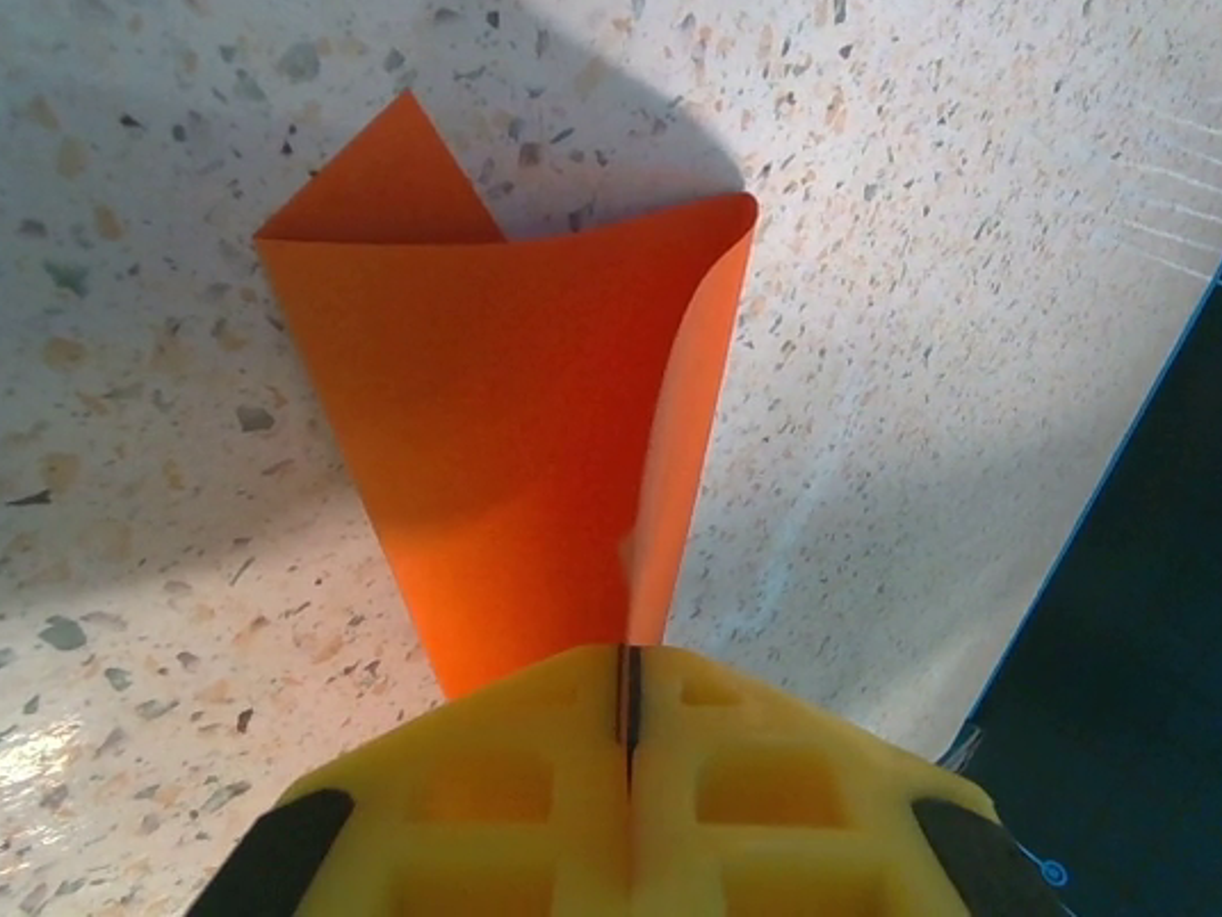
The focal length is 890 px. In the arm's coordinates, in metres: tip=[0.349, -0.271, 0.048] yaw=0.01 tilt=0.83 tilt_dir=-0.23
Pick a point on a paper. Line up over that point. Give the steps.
Paper: at (530, 414)
Spot straight below the gripper: (438, 530)
Gap right in the picture ≈ 0.015 m
Gap up in the picture ≈ 0.011 m
Picture right, in the arm's axes = (cos(yaw), sin(yaw)) = (cos(0.01), sin(0.01)) = (1.000, 0.010)
Picture up, in the arm's axes = (-sin(yaw), cos(yaw)) = (-0.010, 1.000)
Move = gap right · picture right + gap up · picture up = 0.015 · (1.000, 0.010) + 0.011 · (-0.010, 1.000) = (0.015, 0.011) m
Goal = tip + move = (0.349, -0.271) + (0.015, 0.011) = (0.364, -0.260) m
Length of the move = √(0.015² + 0.011²) = 0.019 m
Lined up before the move (within 0.02 m)? 0.019 < 0.02, so yes
